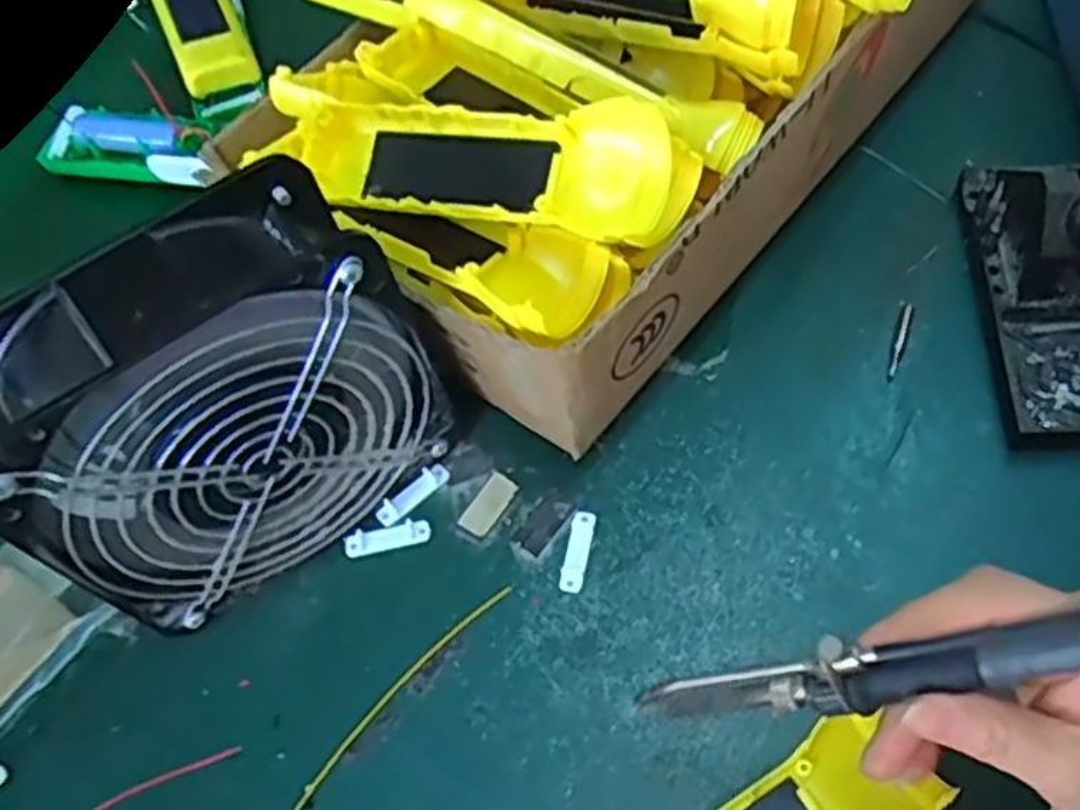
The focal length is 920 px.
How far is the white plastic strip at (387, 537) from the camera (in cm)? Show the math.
Edge pixels: (342, 548), (431, 528)
Real size ≈ 4.0 cm
Size in pixels = √((431 - 342)² + (548 - 528)²) = 91 px
Depth = focal length · real size / size in pixels = 920 · 4.0 / 91 = 40.4 cm
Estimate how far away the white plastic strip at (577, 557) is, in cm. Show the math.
Edge pixels: (586, 511), (568, 594)
Real size ≈ 3.7 cm
Size in pixels = √((586 - 568)² + (594 - 511)²) = 85 px
Depth = focal length · real size / size in pixels = 920 · 3.7 / 85 = 40.0 cm
